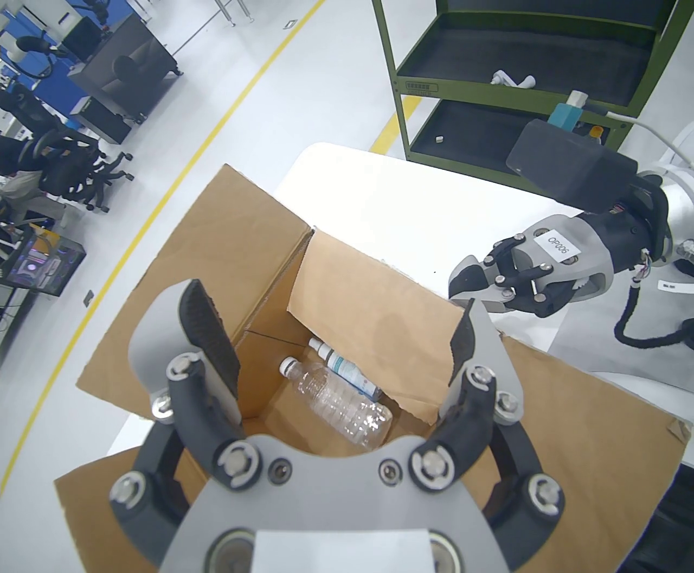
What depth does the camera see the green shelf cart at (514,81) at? About 67.6 centimeters.
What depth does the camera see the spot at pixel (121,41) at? About 219.3 centimeters.
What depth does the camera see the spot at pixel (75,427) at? About 147.2 centimeters.
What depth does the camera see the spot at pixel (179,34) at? About 321.8 centimeters.
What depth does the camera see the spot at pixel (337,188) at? About 54.8 centimeters.
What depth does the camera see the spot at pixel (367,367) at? About 28.5 centimeters.
